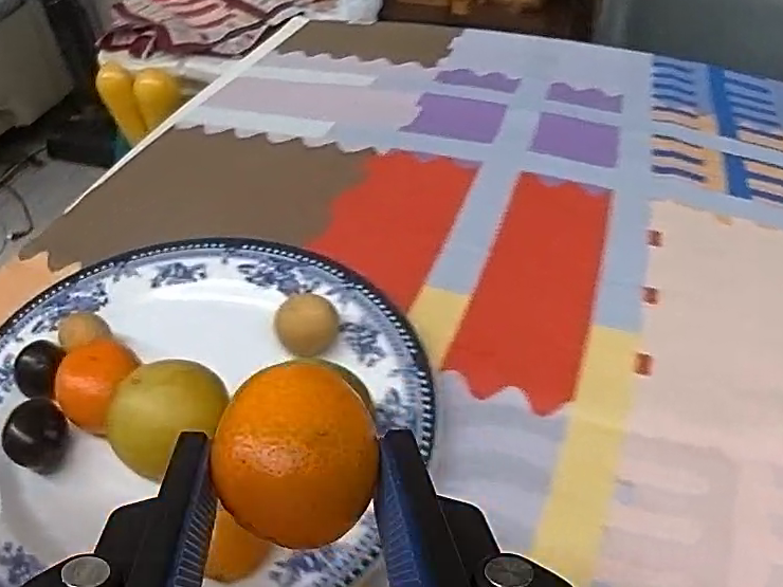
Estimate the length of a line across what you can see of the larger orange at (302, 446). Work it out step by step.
Physical span ≈ 3.3 cm
Endpoints: (251, 533), (343, 379)
Span in the image = sqrt((343 - 251)^2 + (533 - 379)^2) = 179 px
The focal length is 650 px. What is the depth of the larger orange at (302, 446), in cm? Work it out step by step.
Distance from the camera = focal length * physical span / span in the image = 650 * 3.3 / 179 = 12.0 cm
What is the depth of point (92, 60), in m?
1.856
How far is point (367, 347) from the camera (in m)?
0.280
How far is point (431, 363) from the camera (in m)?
0.281
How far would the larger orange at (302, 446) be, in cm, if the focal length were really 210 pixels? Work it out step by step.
Distance from the camera = focal length * physical span / span in the image = 210 * 3.3 / 179 = 3.9 cm
